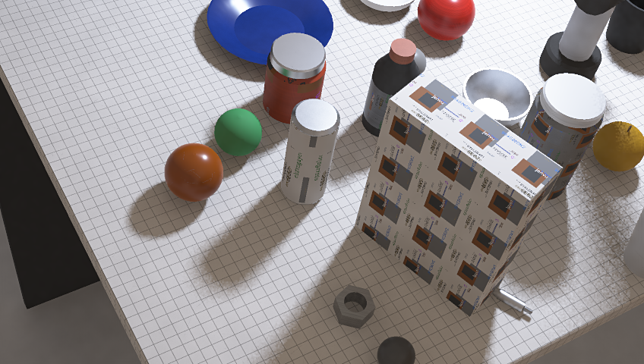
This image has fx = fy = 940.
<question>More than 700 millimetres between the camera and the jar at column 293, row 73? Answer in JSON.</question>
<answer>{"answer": true}</answer>
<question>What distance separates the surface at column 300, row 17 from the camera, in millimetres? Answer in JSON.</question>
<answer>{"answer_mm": 1278}</answer>
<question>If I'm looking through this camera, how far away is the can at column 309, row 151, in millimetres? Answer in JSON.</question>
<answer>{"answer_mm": 1011}</answer>
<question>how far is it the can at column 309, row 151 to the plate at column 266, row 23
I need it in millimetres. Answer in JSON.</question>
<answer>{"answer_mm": 317}</answer>
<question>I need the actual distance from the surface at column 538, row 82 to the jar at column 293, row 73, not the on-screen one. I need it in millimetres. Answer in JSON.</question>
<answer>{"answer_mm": 372}</answer>
